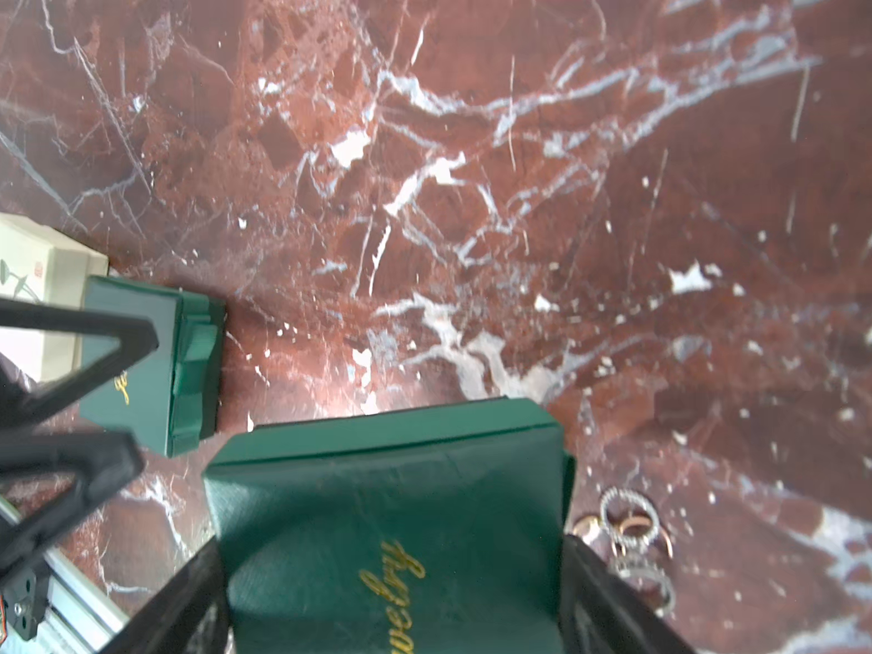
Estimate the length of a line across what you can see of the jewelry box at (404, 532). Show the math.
Actual size ≈ 7.9 cm
Edges: (217, 532), (563, 532)
Size in the image = 563 - 217 = 346 px
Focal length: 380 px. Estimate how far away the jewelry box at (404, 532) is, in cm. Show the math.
Depth = focal length × actual size / size in the image = 380 × 7.9 / 346 = 8.7 cm
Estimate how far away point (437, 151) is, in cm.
17.4
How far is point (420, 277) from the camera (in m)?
0.18
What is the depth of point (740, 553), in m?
0.14
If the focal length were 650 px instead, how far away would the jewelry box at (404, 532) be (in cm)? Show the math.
Depth = focal length × actual size / size in the image = 650 × 7.9 / 346 = 14.8 cm
